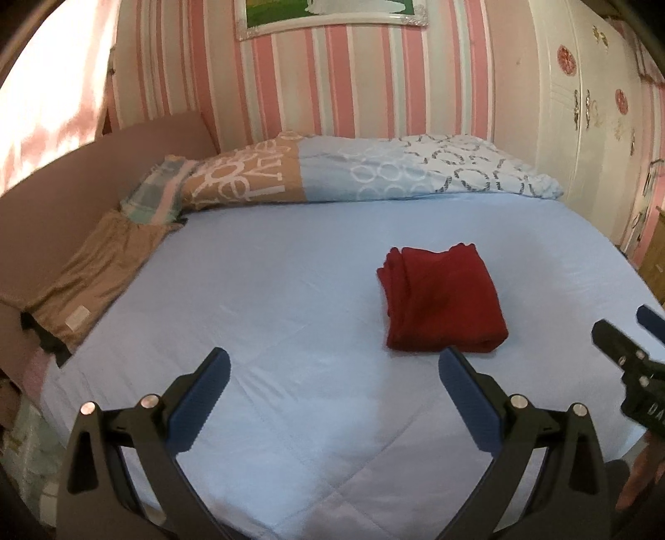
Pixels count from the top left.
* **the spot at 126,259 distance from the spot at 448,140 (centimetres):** 173
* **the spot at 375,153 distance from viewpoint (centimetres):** 99
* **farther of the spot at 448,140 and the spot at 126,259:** spot at 448,140
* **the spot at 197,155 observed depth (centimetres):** 146
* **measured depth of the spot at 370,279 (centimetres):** 56
